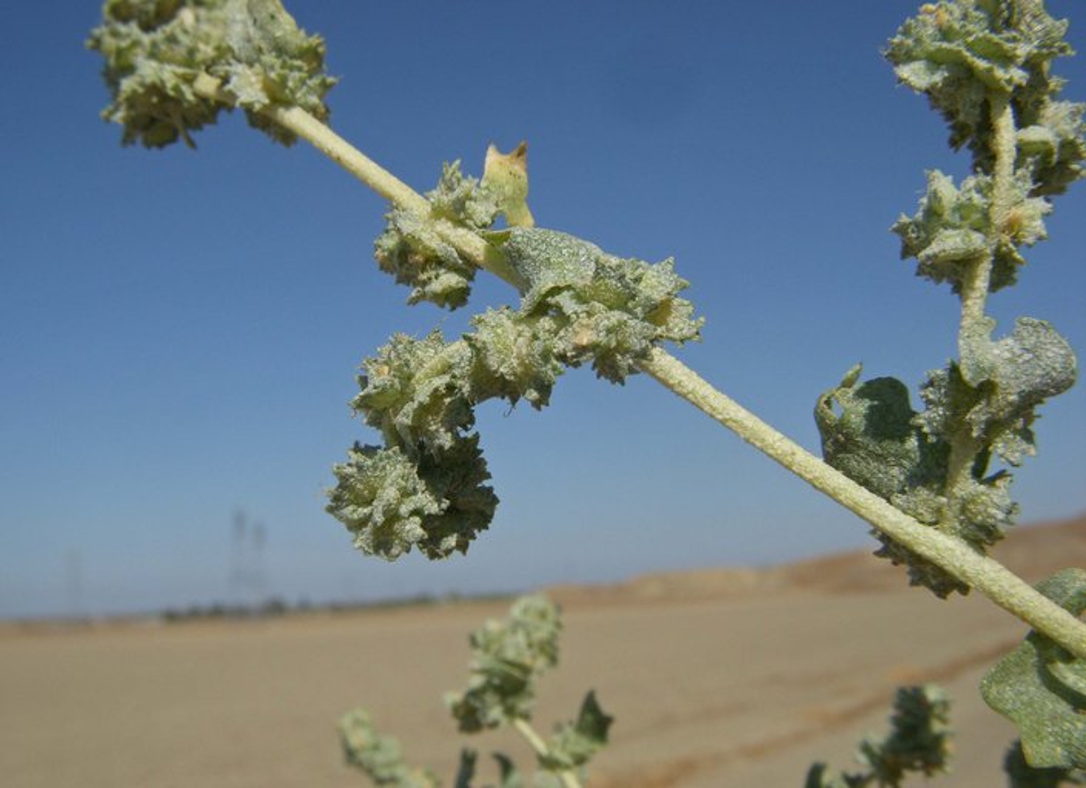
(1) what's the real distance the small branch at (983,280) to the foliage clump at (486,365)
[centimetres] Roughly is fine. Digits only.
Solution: 5
